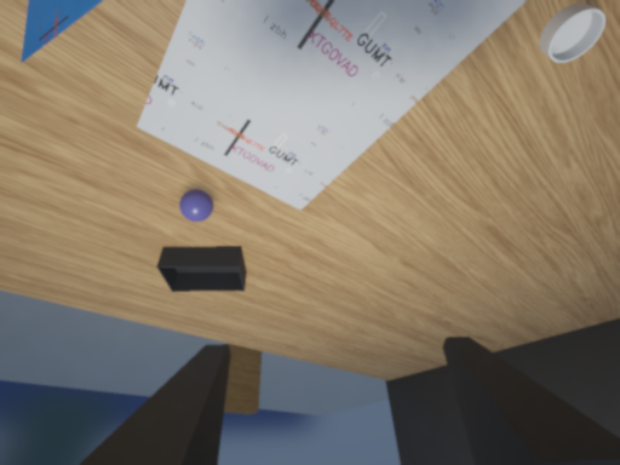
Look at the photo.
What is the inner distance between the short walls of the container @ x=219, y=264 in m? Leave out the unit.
0.11
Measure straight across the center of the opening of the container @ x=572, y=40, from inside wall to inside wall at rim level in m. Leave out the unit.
0.04
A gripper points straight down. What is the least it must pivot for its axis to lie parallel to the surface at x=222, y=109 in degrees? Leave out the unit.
90
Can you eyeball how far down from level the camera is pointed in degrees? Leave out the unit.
39
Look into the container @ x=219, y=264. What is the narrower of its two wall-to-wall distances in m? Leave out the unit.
0.07
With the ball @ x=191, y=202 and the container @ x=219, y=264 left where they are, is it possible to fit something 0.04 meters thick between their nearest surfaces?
Yes.
